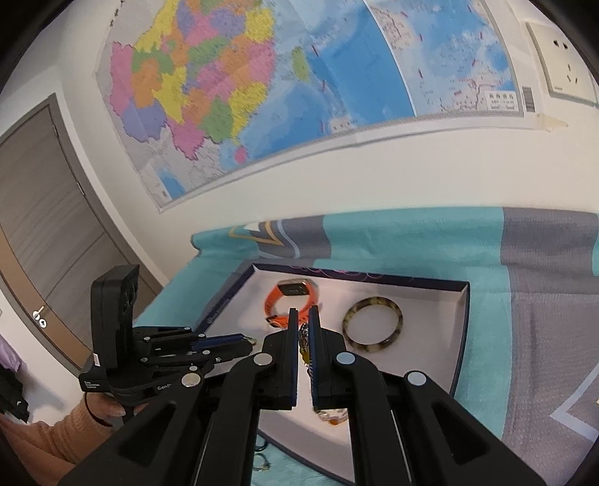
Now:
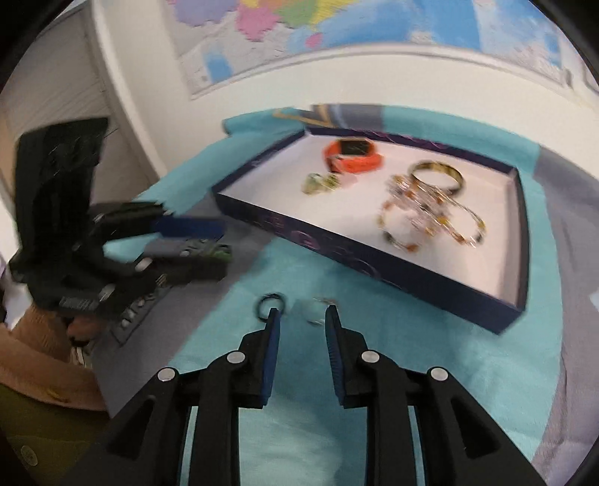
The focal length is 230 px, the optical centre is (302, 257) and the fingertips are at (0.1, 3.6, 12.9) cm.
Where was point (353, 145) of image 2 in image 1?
[292, 288]
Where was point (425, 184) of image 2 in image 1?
[357, 343]
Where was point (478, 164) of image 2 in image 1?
[421, 288]
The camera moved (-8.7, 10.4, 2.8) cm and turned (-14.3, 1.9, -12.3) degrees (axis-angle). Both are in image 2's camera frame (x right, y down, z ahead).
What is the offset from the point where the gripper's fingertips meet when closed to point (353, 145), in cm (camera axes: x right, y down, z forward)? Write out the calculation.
Match in image 1: (292, 288)
Lens distortion: too large to triangulate
Estimated depth ≈ 26.1 cm
Right of the camera ≈ 6.4 cm
Down from the camera ≈ -14.2 cm
From the fingertips = (right, down, depth) - fingertips = (6.4, -14.2, 26.1) - (0.1, 3.6, 12.9) = (6.3, -17.8, 13.2) cm
Between the fingers? no
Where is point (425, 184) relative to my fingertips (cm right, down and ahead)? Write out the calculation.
Match in image 1: (357, 343)
Lens distortion: too large to triangulate
Estimated depth ≈ 18.4 cm
Right of the camera ≈ 11.4 cm
Down from the camera ≈ -6.9 cm
From the fingertips = (right, down, depth) - fingertips = (11.4, -6.9, 18.4) - (0.1, 3.6, 12.9) = (11.3, -10.5, 5.5) cm
Between the fingers? no
